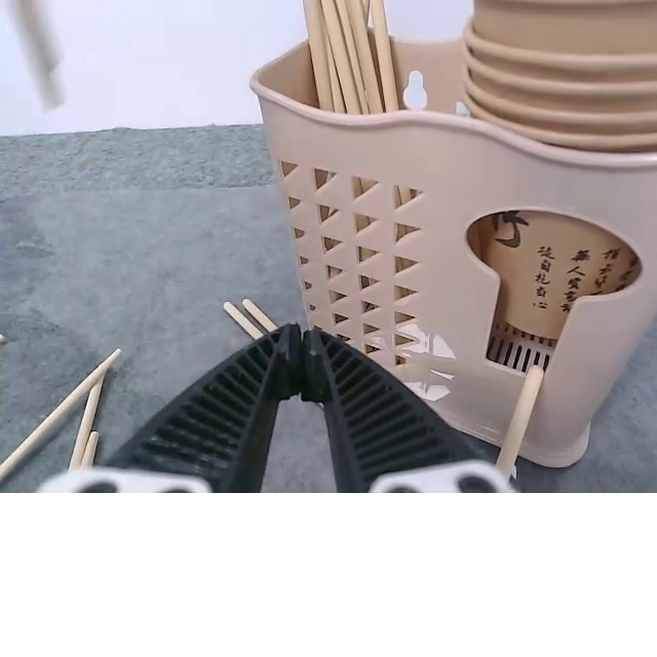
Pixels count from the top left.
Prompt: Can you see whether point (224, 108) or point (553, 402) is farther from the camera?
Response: point (224, 108)

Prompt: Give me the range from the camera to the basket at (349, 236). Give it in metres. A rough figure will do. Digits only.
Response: 0.17

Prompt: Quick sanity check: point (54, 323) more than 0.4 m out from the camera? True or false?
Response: false

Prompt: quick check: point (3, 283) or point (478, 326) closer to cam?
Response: point (478, 326)

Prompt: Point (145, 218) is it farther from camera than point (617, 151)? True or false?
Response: true

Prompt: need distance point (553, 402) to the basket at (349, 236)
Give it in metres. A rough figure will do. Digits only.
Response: 0.10

